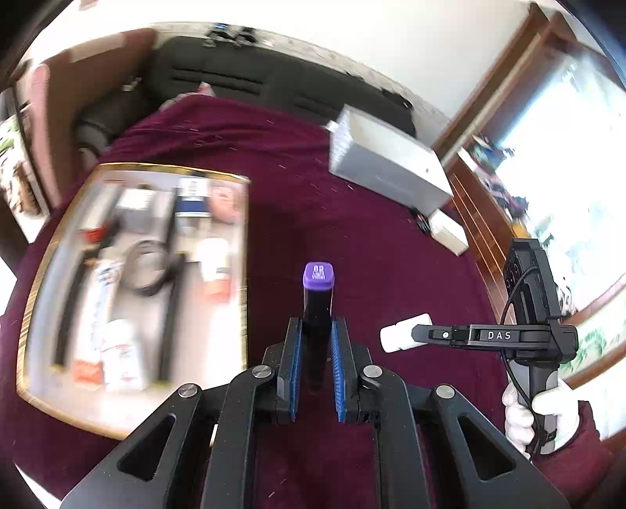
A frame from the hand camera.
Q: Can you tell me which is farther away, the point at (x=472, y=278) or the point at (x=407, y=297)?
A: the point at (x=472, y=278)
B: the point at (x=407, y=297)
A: A
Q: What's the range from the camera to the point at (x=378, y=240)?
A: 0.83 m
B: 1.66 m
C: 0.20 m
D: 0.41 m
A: D
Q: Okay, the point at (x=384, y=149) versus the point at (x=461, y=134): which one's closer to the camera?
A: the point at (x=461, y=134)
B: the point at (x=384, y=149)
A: B
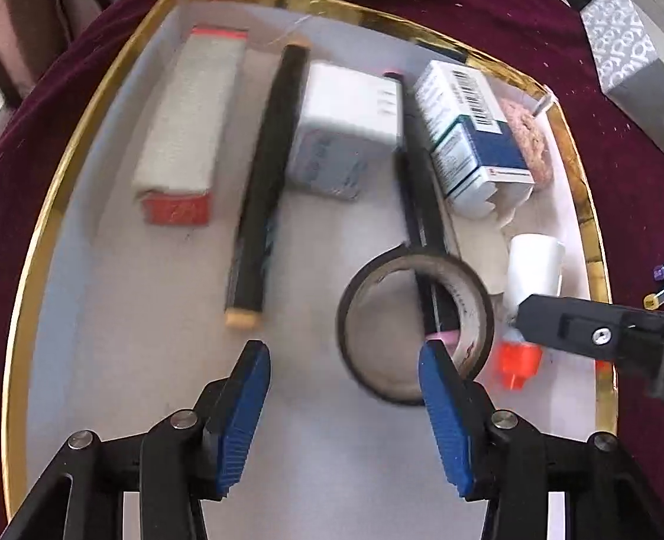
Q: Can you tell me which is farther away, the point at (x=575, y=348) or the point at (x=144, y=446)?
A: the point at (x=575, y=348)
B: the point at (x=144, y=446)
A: A
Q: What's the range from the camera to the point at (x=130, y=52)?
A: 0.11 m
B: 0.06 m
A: A
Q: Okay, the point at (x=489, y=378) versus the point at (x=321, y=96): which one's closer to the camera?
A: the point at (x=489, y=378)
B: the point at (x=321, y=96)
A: B
